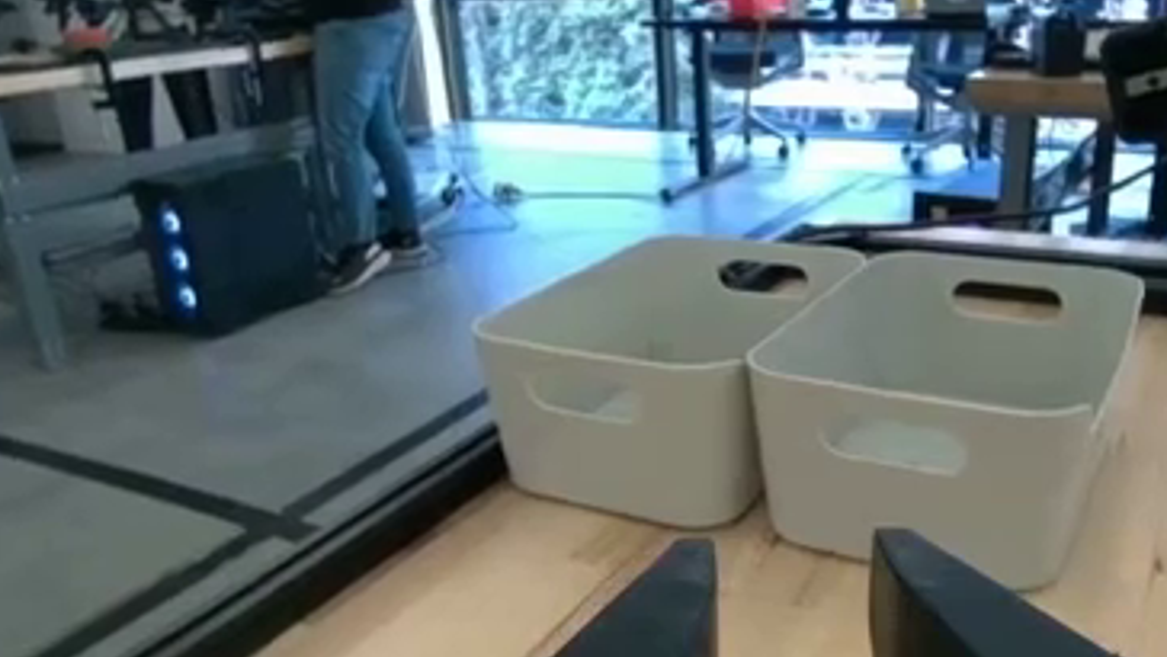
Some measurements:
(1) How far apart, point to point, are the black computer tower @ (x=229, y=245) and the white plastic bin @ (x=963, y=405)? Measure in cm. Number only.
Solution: 347.0
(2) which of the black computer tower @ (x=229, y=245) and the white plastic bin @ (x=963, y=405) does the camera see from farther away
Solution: black computer tower
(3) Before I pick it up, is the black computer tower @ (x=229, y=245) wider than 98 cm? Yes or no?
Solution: no
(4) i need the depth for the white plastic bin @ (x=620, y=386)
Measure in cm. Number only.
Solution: 43.9
